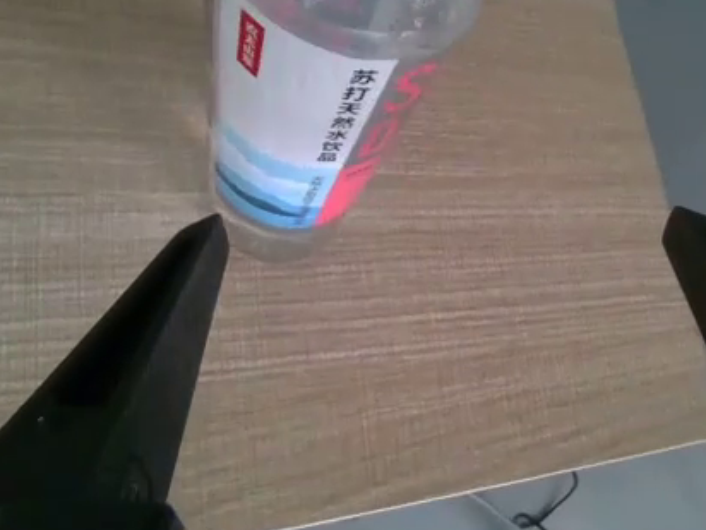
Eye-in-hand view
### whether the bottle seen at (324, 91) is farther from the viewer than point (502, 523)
No.

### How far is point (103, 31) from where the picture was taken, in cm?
25.6 cm.

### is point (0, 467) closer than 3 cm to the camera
No.

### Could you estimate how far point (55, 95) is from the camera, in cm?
24.2 cm.

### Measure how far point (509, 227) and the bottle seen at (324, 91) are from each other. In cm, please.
18.3 cm.

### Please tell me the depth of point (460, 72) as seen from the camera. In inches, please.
11.8 in.

